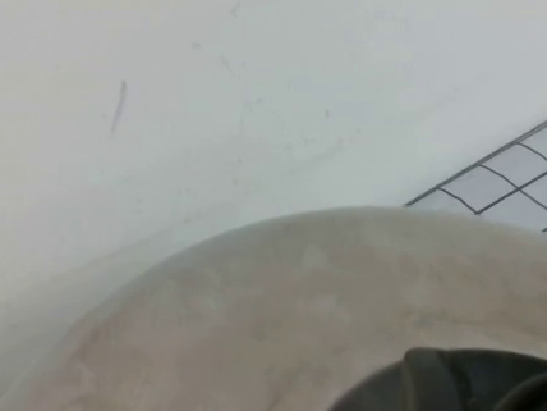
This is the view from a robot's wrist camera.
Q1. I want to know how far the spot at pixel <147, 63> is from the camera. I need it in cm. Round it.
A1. 35 cm

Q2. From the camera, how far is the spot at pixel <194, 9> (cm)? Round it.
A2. 35 cm

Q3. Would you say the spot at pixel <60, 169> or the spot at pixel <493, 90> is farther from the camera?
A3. the spot at pixel <493, 90>

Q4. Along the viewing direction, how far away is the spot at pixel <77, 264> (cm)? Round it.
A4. 39 cm

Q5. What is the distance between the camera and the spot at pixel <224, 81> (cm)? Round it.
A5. 39 cm

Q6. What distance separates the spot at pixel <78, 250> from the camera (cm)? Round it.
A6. 39 cm

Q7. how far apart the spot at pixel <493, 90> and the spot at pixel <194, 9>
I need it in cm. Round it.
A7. 29 cm

